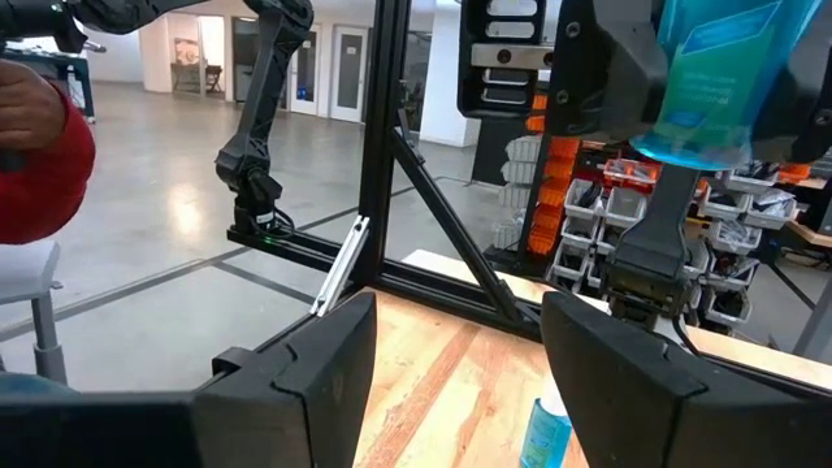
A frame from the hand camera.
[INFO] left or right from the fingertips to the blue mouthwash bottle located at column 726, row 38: right
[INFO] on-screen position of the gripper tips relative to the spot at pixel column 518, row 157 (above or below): below
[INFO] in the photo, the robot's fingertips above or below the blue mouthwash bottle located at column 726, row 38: below
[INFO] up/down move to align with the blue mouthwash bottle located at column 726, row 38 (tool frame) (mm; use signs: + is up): 66
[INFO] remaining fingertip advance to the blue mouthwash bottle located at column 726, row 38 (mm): 33
